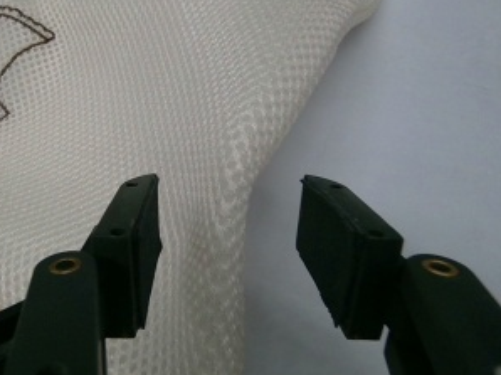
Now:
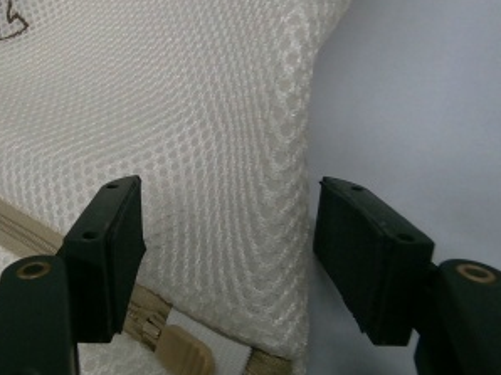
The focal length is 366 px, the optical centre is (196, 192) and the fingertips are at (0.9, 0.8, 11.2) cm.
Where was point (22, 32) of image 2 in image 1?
[3, 119]
